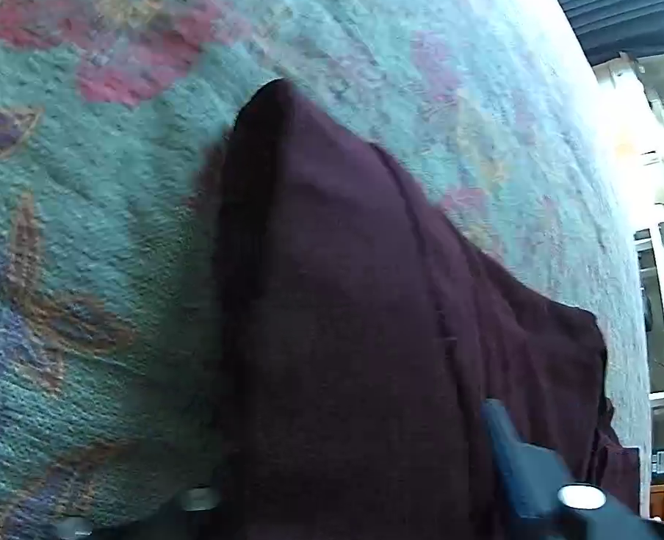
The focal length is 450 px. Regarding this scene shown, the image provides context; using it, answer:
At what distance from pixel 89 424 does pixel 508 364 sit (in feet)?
0.549

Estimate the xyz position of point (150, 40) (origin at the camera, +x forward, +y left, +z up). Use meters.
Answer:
(0.099, 0.048, 0.059)

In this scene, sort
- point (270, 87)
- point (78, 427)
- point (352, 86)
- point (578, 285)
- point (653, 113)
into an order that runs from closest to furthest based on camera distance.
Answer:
1. point (78, 427)
2. point (270, 87)
3. point (352, 86)
4. point (578, 285)
5. point (653, 113)

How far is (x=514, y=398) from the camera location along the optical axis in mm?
182

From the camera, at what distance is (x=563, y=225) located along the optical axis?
1.192ft

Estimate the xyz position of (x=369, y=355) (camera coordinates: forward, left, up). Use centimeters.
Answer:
(9.5, -0.8, -1.8)

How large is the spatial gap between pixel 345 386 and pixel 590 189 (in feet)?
1.991

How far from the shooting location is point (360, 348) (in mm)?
95

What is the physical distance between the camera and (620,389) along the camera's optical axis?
1.542 feet

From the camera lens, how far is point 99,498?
6.9 centimetres

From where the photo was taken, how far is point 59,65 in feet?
0.262

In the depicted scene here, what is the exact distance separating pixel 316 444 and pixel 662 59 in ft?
11.655

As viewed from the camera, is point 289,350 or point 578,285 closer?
point 289,350

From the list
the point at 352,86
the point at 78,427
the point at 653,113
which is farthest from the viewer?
the point at 653,113

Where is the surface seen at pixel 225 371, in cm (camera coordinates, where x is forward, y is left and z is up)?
(9.8, 2.4, -2.2)

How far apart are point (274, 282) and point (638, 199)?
2.515 m

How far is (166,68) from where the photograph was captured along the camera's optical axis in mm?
102

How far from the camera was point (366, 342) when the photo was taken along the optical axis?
0.313 ft

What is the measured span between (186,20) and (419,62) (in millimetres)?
137

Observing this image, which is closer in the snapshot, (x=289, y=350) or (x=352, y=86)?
(x=289, y=350)

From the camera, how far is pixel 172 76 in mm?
103

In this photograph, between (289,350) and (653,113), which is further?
(653,113)

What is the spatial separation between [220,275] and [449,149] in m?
0.151
